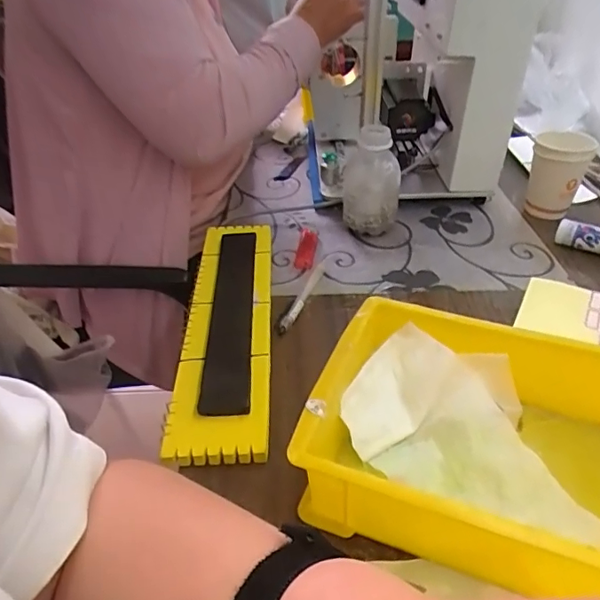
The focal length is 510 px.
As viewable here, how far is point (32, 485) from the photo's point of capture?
22.4 centimetres

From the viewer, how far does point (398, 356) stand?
418 mm

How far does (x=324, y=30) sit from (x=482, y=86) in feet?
0.917

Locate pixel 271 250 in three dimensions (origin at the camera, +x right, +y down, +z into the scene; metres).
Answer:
(-0.035, -0.060, 0.624)

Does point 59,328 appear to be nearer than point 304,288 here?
No

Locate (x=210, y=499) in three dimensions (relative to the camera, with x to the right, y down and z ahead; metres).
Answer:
(-0.045, 0.101, 0.260)

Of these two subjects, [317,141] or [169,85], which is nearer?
[169,85]

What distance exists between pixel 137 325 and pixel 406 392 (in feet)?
1.533

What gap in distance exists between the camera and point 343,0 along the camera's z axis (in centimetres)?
69.2

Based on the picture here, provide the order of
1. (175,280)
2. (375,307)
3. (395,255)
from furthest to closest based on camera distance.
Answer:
(175,280) → (395,255) → (375,307)

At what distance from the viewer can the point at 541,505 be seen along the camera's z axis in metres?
0.343

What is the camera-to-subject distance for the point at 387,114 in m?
0.722

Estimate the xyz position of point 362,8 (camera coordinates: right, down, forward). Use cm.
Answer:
(8.6, -40.3, 70.6)

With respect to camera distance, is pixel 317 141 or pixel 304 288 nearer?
pixel 304 288

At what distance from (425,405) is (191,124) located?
0.546 m

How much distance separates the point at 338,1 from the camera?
691mm

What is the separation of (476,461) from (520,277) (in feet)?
0.980

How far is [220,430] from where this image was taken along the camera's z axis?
404 millimetres

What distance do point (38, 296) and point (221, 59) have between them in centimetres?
42.0

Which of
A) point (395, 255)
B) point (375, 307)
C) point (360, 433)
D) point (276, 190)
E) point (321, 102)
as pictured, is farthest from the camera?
point (321, 102)

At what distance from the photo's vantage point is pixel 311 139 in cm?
90.6

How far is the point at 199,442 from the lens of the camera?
1.291 ft

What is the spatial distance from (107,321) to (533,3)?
0.676m
